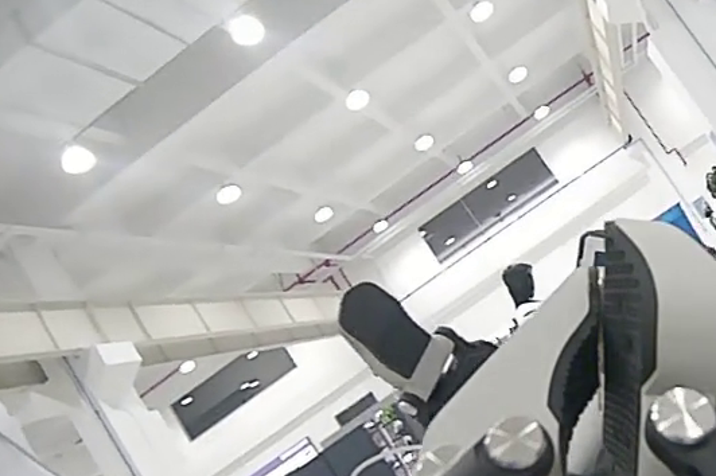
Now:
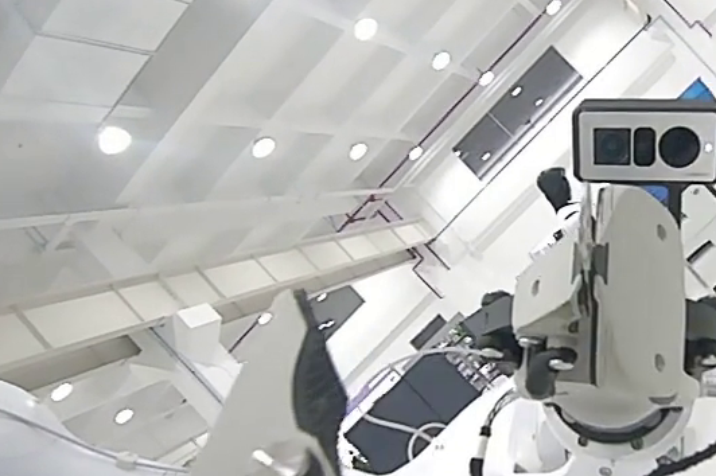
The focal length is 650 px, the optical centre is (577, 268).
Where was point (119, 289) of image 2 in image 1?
[41, 311]
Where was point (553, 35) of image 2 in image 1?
[537, 138]
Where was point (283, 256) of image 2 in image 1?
[222, 305]
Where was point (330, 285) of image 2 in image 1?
[264, 344]
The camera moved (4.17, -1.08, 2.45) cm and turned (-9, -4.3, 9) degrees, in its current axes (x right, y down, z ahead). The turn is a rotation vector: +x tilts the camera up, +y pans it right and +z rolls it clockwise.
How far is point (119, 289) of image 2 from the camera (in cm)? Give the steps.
Match in image 1: (41, 311)
Lens distortion: too large to triangulate
Estimated depth: about 547.6 cm
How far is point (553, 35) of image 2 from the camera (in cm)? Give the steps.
Match in image 1: (537, 138)
Lens distortion: small
Without the rotation = (537, 138) rotated by (9, 4.3, -9) degrees = (556, 33)
Disparity in x = 556 - 553 = 3 px, too small to triangulate
Estimated depth: about 704.7 cm
